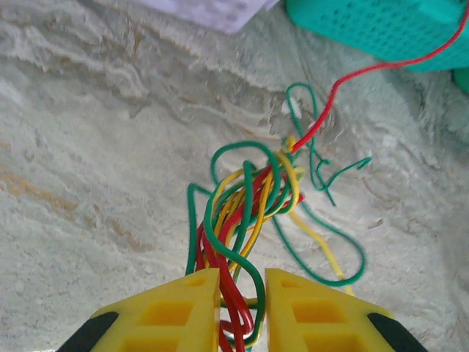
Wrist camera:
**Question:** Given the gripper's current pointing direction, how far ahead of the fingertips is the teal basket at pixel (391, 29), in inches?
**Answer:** Roughly 7.7 in

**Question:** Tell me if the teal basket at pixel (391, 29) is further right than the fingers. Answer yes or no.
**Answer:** Yes

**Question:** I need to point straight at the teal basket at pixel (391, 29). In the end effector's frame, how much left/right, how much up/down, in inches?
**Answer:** 4.8 in right, 3.1 in up

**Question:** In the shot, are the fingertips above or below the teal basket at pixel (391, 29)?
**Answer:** Below

